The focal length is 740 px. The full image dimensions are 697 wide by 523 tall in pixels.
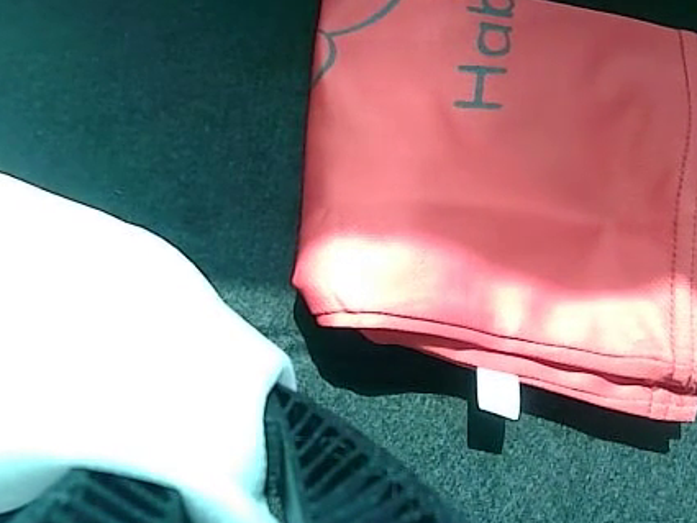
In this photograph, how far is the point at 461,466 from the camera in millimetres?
268

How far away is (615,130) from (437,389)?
0.116 m

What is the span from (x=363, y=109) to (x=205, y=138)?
0.058 meters

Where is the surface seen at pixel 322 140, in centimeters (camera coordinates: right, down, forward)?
(-0.9, -4.3, 26.4)

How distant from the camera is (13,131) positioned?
0.251 meters

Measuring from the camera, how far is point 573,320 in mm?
267

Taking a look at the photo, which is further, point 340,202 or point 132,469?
point 340,202

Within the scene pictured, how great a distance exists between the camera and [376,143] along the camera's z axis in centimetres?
26.3

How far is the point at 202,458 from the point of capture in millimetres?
109

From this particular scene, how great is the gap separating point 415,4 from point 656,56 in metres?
0.094

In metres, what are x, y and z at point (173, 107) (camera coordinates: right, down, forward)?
(-0.064, -0.057, 0.270)

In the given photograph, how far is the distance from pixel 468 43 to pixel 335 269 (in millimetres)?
104

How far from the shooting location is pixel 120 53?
269mm

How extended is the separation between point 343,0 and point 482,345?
5.39 inches

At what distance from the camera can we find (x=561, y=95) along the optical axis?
28.7cm

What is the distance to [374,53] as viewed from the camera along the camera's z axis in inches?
10.90

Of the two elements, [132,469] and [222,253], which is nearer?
[132,469]

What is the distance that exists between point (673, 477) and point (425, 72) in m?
0.175

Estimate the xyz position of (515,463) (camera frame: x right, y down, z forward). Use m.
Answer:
(0.060, 0.073, 0.274)

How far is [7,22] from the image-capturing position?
0.260 metres

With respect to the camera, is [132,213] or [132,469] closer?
[132,469]
